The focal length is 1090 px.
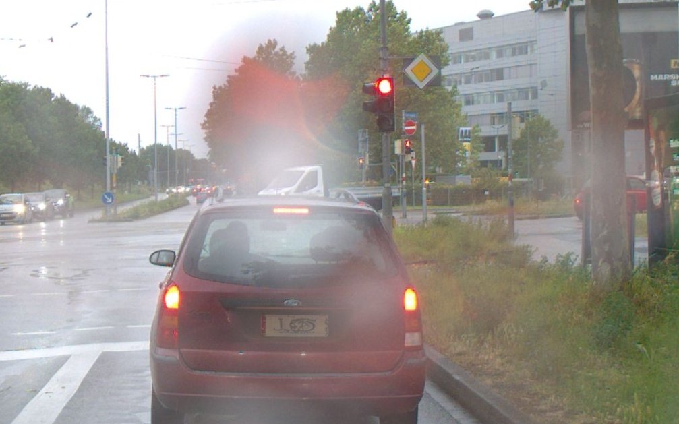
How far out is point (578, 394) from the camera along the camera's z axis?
7450 mm

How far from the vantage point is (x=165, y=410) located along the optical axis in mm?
6031

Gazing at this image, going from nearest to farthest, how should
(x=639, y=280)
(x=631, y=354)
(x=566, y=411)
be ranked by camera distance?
(x=566, y=411)
(x=631, y=354)
(x=639, y=280)

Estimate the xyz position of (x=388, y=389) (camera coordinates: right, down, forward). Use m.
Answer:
(0.27, 0.93, 6.03)

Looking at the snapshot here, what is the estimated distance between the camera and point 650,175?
7.20 meters

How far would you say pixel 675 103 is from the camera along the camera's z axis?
7.16 meters

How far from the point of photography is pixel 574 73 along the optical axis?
721 centimetres

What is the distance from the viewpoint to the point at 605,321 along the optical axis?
894cm

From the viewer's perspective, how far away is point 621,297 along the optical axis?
8877 mm

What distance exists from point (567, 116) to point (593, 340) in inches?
97.4

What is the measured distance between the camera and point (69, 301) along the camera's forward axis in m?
6.01

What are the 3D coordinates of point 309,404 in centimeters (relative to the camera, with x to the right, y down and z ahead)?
(-17, 101, 602)

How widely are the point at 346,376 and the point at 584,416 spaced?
5.62 ft

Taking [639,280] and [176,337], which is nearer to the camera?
[176,337]

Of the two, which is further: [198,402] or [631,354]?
[631,354]

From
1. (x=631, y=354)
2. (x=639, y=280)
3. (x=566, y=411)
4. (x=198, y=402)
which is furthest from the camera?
(x=639, y=280)

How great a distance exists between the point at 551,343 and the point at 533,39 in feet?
8.38

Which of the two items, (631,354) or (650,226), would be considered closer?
(650,226)

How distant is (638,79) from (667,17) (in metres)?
0.41

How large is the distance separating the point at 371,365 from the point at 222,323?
86 centimetres

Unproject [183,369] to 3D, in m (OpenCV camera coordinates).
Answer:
(-0.87, 0.84, 6.02)

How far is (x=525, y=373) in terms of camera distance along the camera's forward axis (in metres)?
8.34

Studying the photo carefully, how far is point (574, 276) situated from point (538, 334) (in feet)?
11.7
